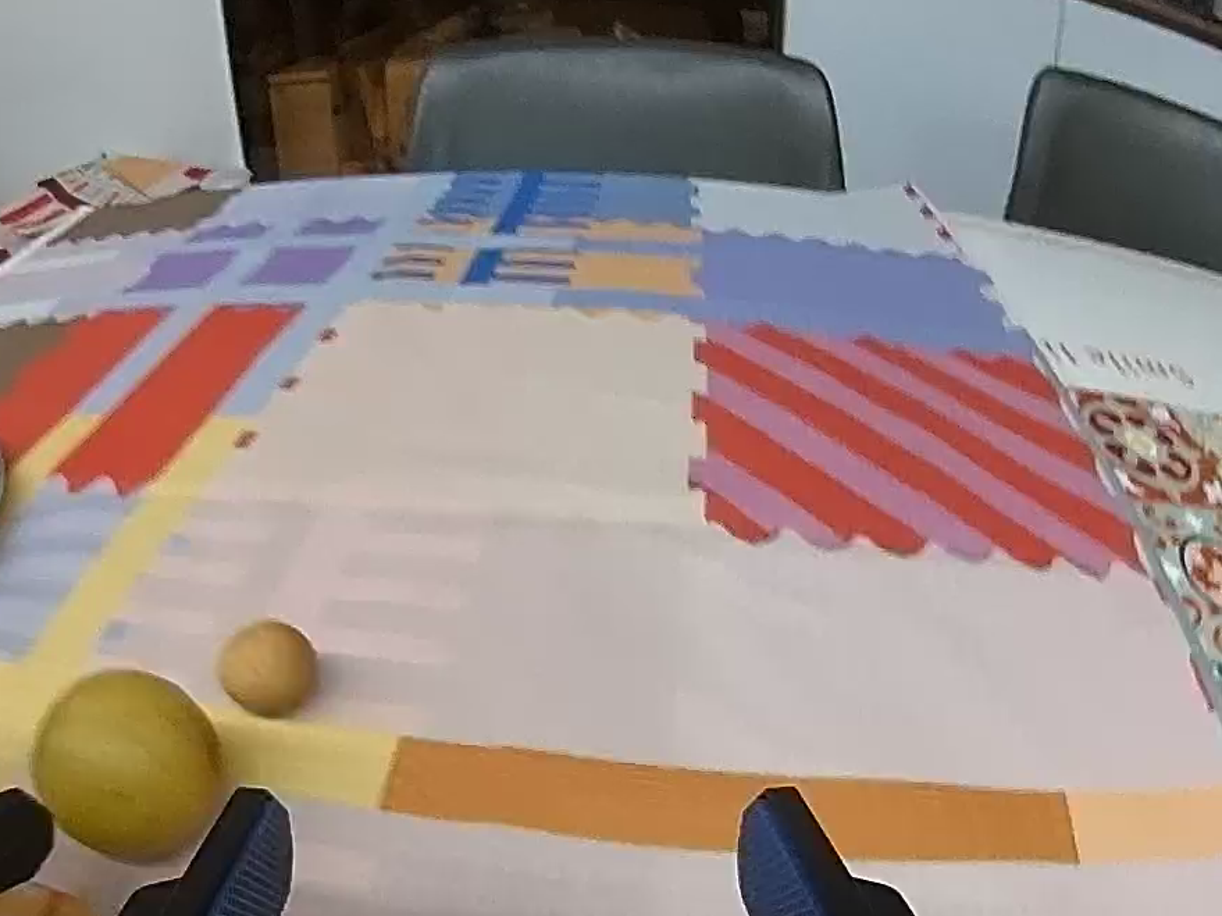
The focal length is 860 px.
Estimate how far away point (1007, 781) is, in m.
0.213
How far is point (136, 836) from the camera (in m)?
0.186
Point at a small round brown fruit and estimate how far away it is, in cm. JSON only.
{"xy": [266, 665], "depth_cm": 23.0}
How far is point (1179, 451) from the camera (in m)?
0.339
